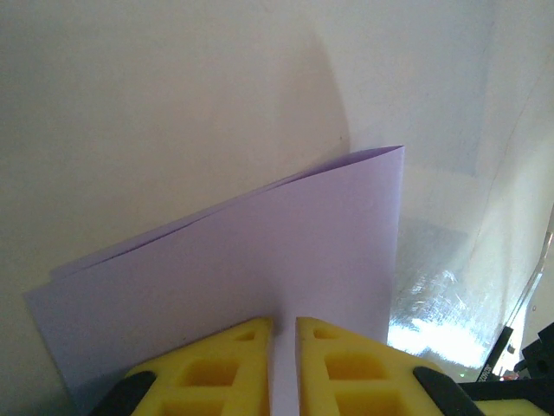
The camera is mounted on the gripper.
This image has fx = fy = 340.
1. Depth estimate for the folded paper at (260, 251), please. Answer in cm. Answer in a sentence.
The camera depth at the folded paper at (260, 251) is 8.3cm.
2. Please tell me whether the surface at (410, 302) or the surface at (348, 360) is farther from the camera. Answer in a sentence.
Of the surface at (410, 302) and the surface at (348, 360), the one with the larger depth is the surface at (410, 302).
3. Range to the surface at (309, 372)? Answer in cm. Answer in a sentence.
The distance from the camera to the surface at (309, 372) is 6.4cm.
4. What's the distance from my viewpoint to the surface at (26, 146)? Answer in cm. Answer in a sentence.
The depth of the surface at (26, 146) is 4.6cm.
5. Give me the depth of the surface at (219, 363). Answer in cm. Answer in a sentence.
The picture puts the surface at (219, 363) at a depth of 7.1cm.
